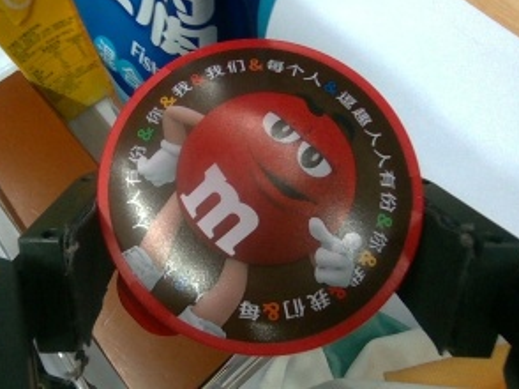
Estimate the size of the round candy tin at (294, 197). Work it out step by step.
True size ≈ 6.7 cm
Edges: (99, 197), (422, 197)
Size in the image = 422 - 99 = 323 px
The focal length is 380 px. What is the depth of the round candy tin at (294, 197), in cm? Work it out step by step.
Distance from the camera = focal length · true size / size in the image = 380 · 6.7 / 323 = 7.9 cm
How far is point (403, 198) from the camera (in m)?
0.079
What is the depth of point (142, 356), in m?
0.157
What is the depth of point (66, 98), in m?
0.241
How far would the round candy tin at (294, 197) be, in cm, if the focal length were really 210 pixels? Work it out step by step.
Distance from the camera = focal length · true size / size in the image = 210 · 6.7 / 323 = 4.4 cm
